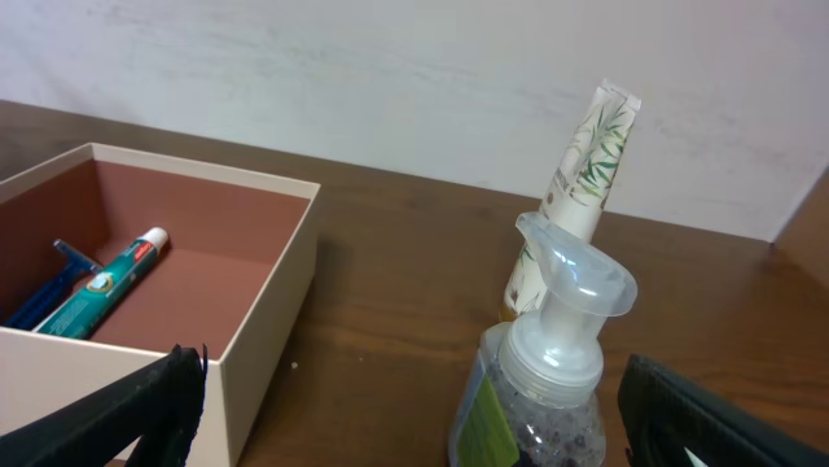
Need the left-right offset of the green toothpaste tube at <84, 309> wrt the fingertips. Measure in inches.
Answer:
My estimate is 8.8 inches left.
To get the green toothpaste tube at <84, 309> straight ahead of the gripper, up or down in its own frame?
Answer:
Move down.
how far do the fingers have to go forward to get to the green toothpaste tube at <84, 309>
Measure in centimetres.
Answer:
That'd be 16.4 centimetres.
